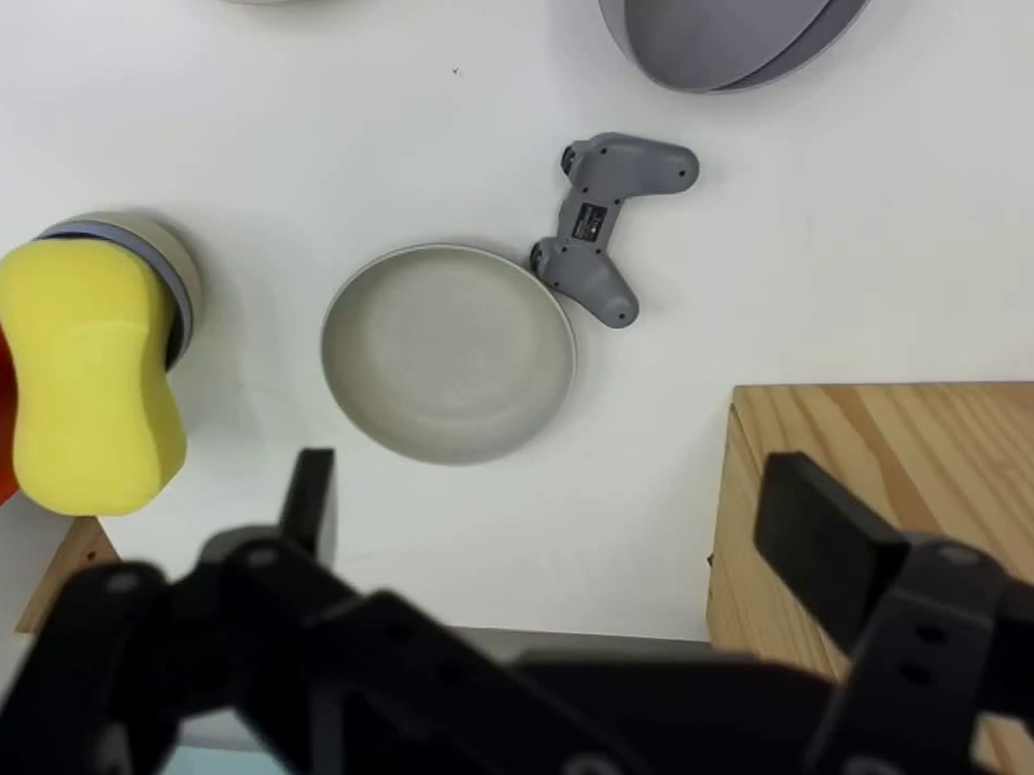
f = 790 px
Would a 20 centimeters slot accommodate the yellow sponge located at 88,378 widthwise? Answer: Yep.
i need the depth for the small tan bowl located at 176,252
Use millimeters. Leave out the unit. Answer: 673
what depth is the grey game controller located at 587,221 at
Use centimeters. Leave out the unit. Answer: 62.9
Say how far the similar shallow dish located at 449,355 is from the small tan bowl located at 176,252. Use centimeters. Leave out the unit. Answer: 26.0
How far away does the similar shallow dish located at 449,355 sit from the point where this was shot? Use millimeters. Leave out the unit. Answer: 739
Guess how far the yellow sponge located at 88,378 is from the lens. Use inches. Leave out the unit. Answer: 24.5
